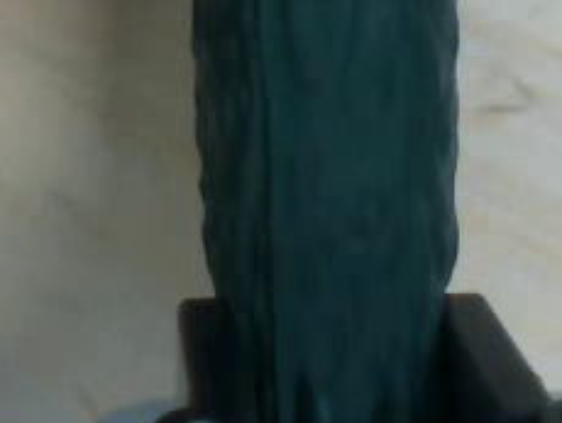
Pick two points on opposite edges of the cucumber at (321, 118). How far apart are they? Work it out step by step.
True size ≈ 3.3 cm
Edges: (197, 123), (458, 113)
Size in the image = √((458 - 197)² + (123 - 113)²) = 261 px
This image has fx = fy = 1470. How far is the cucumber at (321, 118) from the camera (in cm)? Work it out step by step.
Distance from the camera = focal length × true size / size in the image = 1470 × 3.3 / 261 = 18.6 cm
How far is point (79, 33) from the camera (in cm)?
26.6
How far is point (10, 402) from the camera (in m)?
0.25
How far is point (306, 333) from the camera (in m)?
0.18
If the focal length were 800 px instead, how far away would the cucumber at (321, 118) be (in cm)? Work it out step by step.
Distance from the camera = focal length × true size / size in the image = 800 × 3.3 / 261 = 10.1 cm
